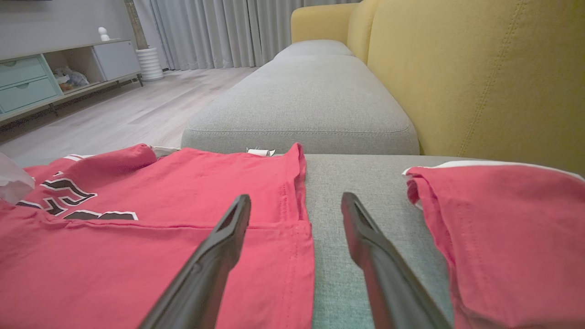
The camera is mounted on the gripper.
* **deeper of the backrest near (x=479, y=77) and the curtains near (x=220, y=31):** the curtains
* **estimated depth of pixel (x=271, y=145):** 0.48 metres
* **the floor near (x=137, y=105) camera depth:** 1.93 metres
* **range to pixel (x=214, y=14):** 2.96 metres
* **larger camera distance pixel (x=391, y=233) or pixel (x=186, y=27):** pixel (x=186, y=27)
